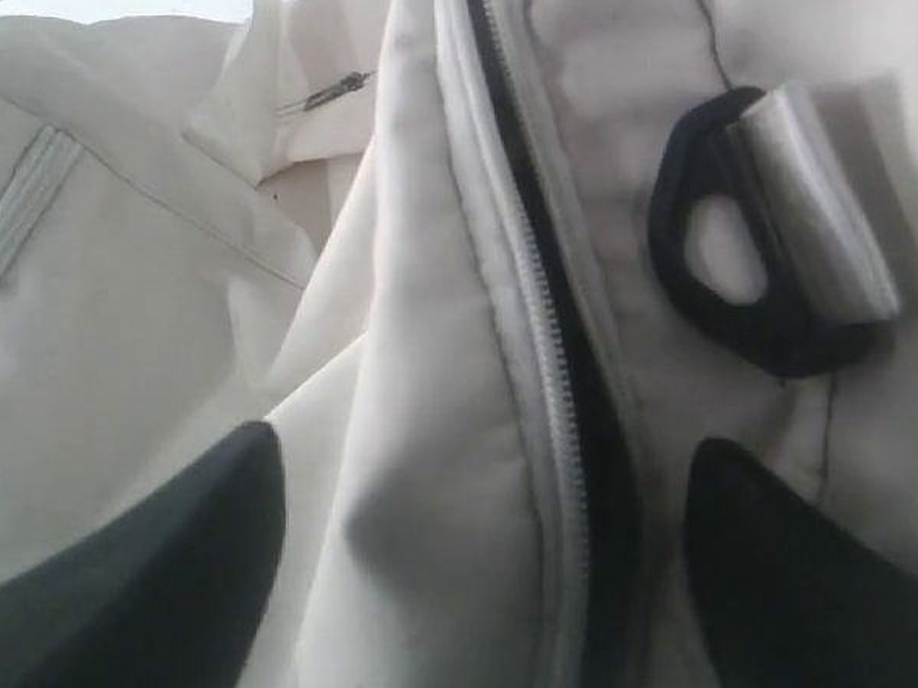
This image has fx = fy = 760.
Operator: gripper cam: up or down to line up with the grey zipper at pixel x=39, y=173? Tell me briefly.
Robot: Up, toward the grey zipper at pixel x=39, y=173.
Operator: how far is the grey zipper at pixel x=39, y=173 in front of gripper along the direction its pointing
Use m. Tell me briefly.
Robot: 0.178 m from the fingertips.
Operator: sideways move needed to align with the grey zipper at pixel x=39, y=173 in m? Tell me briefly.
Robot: 0.162 m left, roughly.
